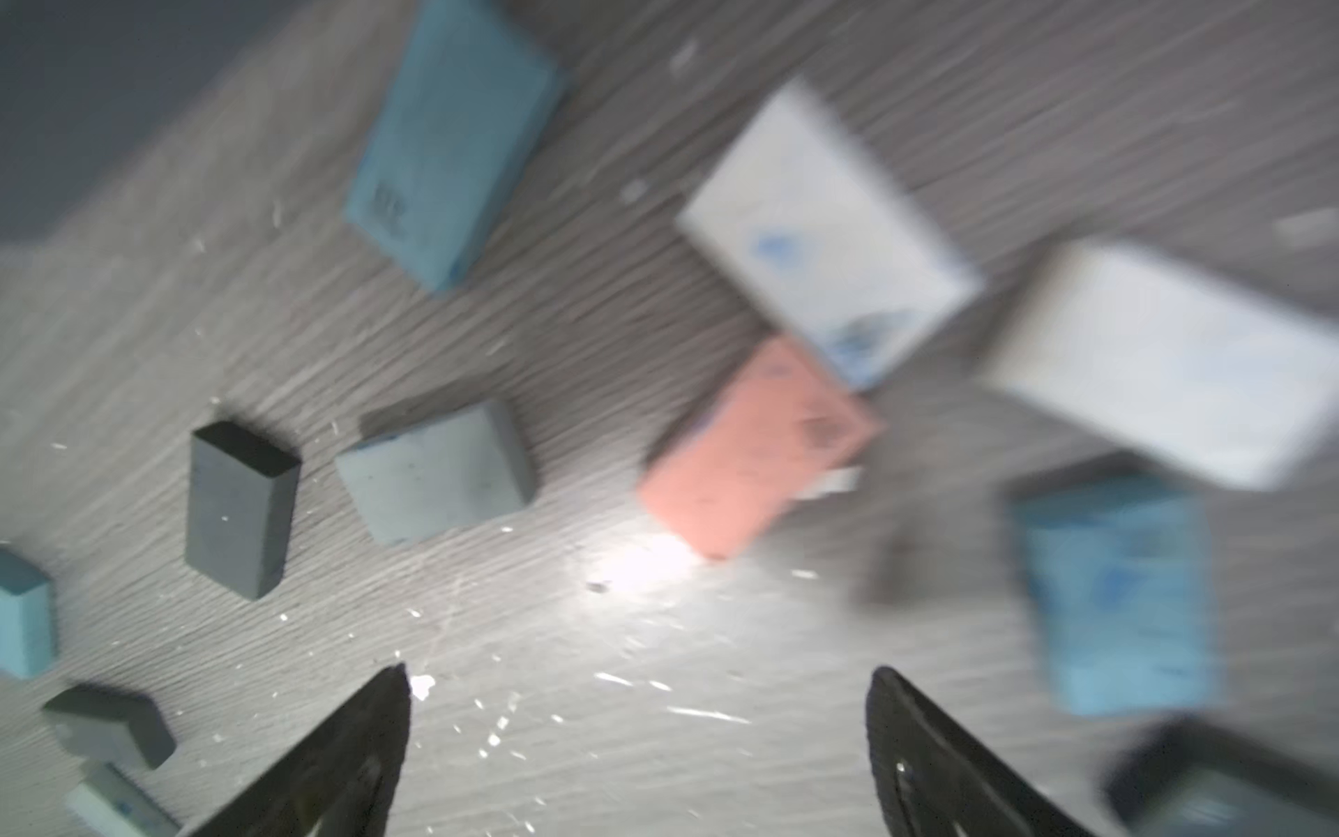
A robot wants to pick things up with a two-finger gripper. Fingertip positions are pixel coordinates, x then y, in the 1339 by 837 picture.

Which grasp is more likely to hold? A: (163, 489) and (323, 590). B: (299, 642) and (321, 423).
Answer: A

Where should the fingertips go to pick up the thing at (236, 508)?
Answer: [[174, 473], [321, 553]]

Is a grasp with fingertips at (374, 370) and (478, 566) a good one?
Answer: Yes

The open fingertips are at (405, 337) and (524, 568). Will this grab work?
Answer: Yes

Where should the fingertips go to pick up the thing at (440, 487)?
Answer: [[399, 372], [487, 556]]

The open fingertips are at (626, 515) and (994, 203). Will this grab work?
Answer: Yes

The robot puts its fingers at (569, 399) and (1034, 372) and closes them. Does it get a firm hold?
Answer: No

